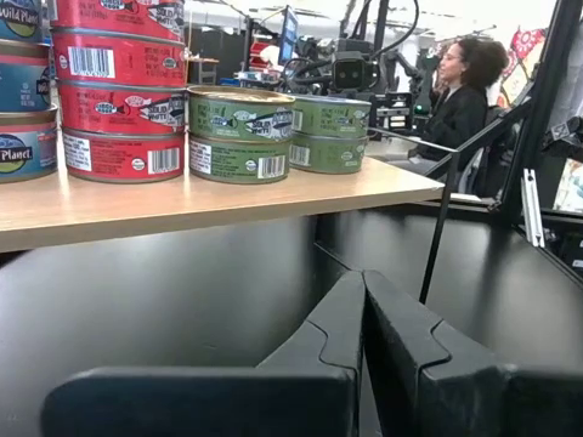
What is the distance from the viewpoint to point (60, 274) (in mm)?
437

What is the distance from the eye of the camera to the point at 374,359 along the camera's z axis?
0.273 feet

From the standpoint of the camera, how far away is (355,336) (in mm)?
66

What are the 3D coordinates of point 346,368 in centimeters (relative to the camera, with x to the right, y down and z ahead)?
(0.8, 2.1, 5.6)

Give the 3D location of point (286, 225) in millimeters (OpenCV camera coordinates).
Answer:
(-7, 10, 613)

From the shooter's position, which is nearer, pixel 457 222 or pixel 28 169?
pixel 28 169

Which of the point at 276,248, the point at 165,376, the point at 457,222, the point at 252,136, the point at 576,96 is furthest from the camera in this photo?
the point at 576,96

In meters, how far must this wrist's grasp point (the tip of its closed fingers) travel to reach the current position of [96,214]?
0.18

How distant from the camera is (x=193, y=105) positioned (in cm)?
31.2

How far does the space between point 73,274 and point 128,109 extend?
0.25m

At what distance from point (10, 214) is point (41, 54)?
0.11 metres

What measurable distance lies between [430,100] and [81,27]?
1.87 meters

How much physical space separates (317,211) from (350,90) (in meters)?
0.30

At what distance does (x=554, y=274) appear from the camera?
52.7cm

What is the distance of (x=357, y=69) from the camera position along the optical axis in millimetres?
533

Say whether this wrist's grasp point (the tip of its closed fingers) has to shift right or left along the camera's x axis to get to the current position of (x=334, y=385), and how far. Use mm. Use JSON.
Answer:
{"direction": "left", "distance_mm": 17}

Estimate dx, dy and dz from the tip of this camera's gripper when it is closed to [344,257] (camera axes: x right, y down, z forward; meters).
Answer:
(0.051, 0.033, 0.417)

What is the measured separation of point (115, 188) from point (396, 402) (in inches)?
9.98

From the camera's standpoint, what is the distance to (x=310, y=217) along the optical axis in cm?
65.6

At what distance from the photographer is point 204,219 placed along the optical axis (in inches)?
10.10

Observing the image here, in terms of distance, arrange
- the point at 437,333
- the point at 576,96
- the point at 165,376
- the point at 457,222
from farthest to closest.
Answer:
1. the point at 576,96
2. the point at 457,222
3. the point at 437,333
4. the point at 165,376

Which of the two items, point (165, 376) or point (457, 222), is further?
point (457, 222)

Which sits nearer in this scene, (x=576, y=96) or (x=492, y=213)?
(x=492, y=213)

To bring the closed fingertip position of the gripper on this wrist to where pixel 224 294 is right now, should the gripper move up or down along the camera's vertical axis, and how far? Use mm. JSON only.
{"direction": "down", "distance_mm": 60}

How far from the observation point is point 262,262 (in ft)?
1.63

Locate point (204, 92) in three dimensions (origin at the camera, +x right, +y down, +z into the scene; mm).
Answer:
(-65, -95, 306)

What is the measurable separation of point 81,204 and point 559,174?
141.67 inches
